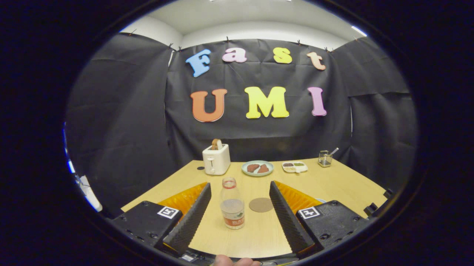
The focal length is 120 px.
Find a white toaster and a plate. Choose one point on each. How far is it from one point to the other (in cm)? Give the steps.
White toaster: at (216, 157), depth: about 63.0 cm
Plate: at (257, 162), depth: about 80.2 cm
Difference across the image: about 26.0 cm
Depth difference = 80.2 - 63.0 = 17.2 cm
Distance = sqrt(difference across the image^2 + depth difference^2) = sqrt(26.0^2 + 17.2^2) = 31.2 cm
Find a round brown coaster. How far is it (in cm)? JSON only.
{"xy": [260, 205], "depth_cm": 36.6}
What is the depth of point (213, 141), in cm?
71.4
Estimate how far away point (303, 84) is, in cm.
83.4
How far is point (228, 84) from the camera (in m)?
0.895
